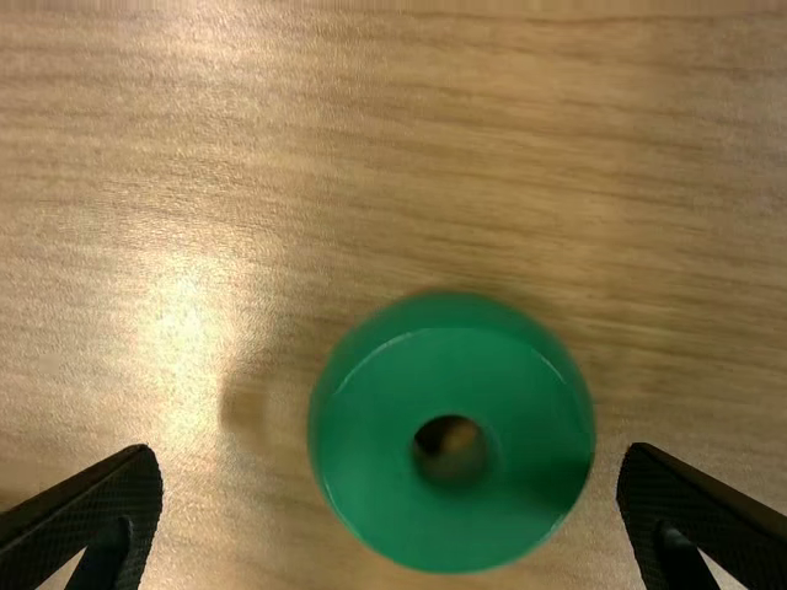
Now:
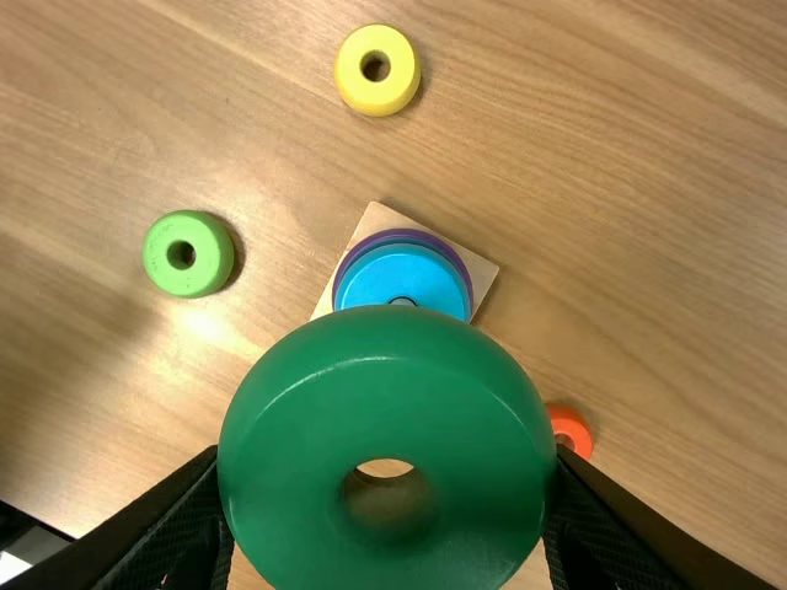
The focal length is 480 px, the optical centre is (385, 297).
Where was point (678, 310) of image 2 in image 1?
hidden
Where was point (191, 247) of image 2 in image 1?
out of view
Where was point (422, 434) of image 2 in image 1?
moved
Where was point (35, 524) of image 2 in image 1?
out of view
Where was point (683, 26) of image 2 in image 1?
out of view
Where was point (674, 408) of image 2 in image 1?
out of view
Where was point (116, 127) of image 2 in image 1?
out of view
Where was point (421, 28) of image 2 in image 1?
out of view
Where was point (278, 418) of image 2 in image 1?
moved
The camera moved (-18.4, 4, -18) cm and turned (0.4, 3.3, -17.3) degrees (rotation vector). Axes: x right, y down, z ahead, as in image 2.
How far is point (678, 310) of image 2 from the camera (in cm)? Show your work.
Match in image 1: hidden, so can't triangulate
Estimated depth ≈ 29.2 cm
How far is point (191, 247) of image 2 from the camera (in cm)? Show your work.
Match in image 1: out of view, so can't triangulate
Estimated depth ≈ 29.2 cm
